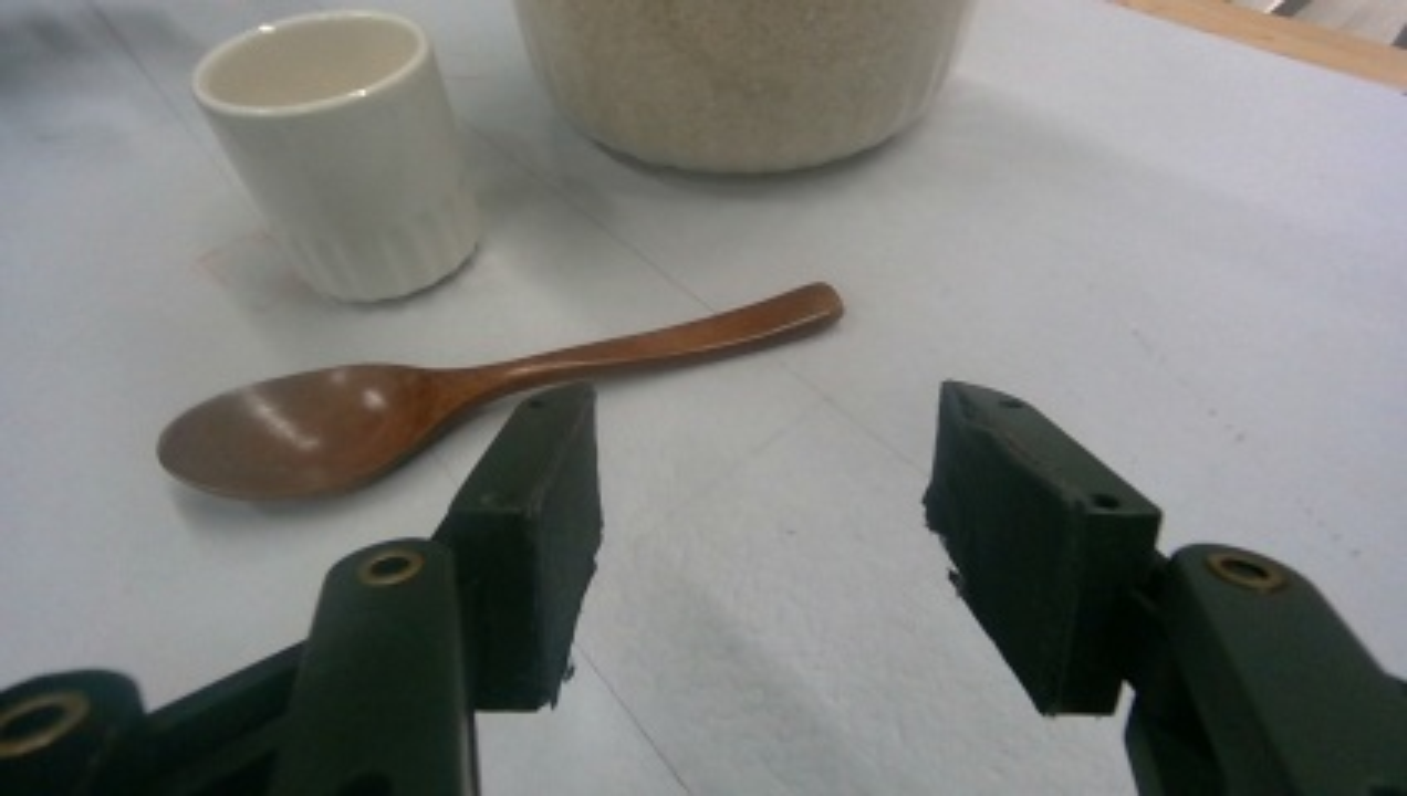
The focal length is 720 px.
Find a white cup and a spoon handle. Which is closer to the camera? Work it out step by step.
White cup: at (370, 94), depth ≈ 18.5 cm
Spoon handle: at (804, 310), depth ≈ 21.7 cm
Compare the depths: 18.5 < 21.7
Closer: white cup
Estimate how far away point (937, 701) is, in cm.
14.8
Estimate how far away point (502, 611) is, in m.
0.073
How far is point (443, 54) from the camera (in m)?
0.353
